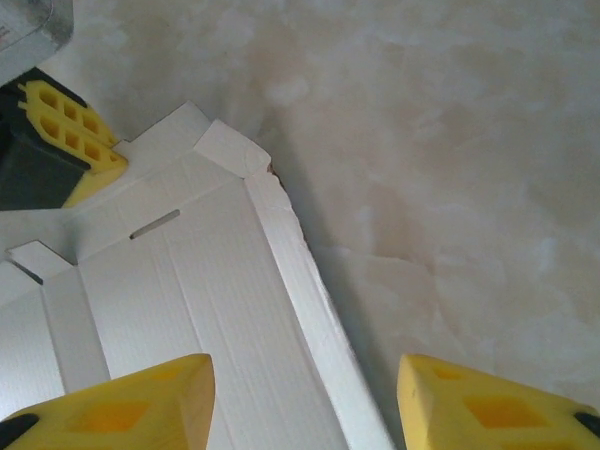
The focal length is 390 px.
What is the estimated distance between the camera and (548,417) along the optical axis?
62 millimetres

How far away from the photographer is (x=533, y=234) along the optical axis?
18.4 centimetres

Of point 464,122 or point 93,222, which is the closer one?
point 464,122

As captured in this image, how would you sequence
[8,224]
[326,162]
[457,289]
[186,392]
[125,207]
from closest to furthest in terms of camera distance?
[186,392], [457,289], [326,162], [125,207], [8,224]

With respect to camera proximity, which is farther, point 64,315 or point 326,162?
point 64,315

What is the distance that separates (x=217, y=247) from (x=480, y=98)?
16.3cm

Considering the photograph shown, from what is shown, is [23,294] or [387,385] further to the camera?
[23,294]

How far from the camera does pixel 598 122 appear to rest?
181mm

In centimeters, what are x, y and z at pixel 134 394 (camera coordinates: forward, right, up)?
(7.1, -3.0, -3.1)

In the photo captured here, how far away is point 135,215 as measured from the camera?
0.25 metres

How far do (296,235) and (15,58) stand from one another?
0.14 metres

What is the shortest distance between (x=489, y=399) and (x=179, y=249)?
20.1 centimetres

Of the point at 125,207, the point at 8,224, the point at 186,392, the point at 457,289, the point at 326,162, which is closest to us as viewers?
the point at 186,392

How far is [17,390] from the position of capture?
0.870 ft

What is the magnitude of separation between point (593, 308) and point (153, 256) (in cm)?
23.5

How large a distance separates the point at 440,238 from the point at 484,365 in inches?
2.51

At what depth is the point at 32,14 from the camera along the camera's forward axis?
12.6cm

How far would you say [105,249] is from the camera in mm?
255

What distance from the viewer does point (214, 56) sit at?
0.800 ft

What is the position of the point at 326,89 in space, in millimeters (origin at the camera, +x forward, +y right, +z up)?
(221, 15, 76)

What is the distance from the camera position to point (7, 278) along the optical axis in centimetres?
27.5

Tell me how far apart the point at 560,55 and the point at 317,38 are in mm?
125

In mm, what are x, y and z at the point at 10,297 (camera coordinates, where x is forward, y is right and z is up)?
(274, -202, -51)
